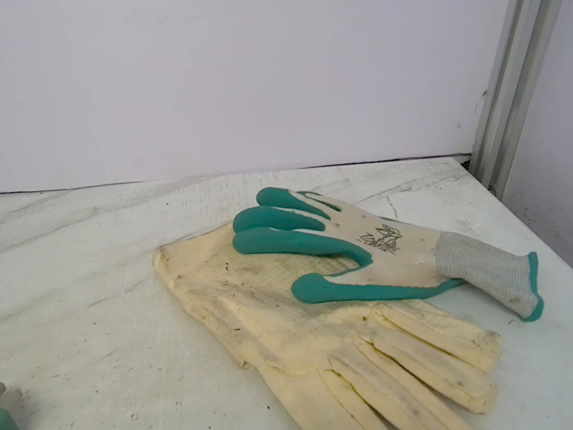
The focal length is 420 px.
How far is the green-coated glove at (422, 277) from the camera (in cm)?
30.5
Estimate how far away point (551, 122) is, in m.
0.411
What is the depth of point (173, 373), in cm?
27.2
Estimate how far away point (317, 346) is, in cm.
26.8
